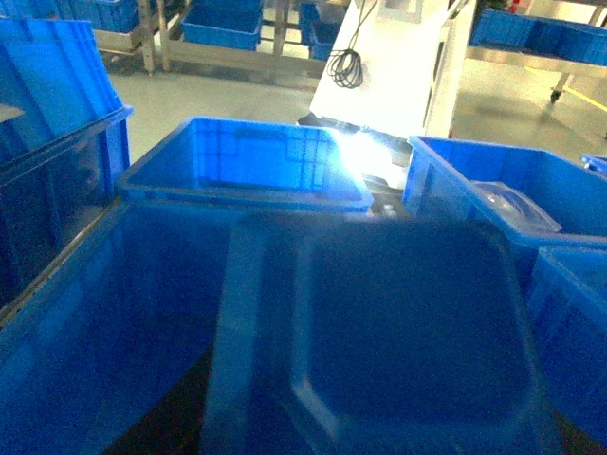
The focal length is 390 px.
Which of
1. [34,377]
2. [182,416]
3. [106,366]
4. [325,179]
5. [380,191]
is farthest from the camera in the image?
[380,191]

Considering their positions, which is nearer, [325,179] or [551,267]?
[551,267]

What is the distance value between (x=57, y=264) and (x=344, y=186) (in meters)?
0.46

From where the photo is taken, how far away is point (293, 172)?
875 mm

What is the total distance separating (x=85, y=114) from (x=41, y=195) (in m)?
0.19

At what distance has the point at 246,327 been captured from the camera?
0.07m

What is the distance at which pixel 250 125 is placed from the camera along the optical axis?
81.9 cm

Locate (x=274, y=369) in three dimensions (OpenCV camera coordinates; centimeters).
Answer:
(-0.7, 2.4, 7.1)

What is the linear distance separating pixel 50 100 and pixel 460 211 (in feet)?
2.12

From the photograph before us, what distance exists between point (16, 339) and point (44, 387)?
5.0cm

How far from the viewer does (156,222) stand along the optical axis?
0.43 metres

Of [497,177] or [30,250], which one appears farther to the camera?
[497,177]

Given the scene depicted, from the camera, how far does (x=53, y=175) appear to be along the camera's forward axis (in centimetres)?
54.8

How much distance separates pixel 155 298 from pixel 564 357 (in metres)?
0.47

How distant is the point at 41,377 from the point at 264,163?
65.9 cm

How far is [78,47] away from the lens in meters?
0.64

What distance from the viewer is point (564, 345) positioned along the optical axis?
0.39m

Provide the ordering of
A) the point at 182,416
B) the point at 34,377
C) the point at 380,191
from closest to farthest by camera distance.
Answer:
1. the point at 182,416
2. the point at 34,377
3. the point at 380,191

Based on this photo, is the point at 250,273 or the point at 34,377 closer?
the point at 250,273

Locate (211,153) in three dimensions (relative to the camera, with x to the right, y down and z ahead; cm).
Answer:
(-22.0, -18.6, 84.3)

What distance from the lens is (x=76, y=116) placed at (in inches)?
24.17

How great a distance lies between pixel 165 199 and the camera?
44.2 centimetres

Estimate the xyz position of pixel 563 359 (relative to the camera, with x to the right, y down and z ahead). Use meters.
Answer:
(0.258, 0.126, 0.391)
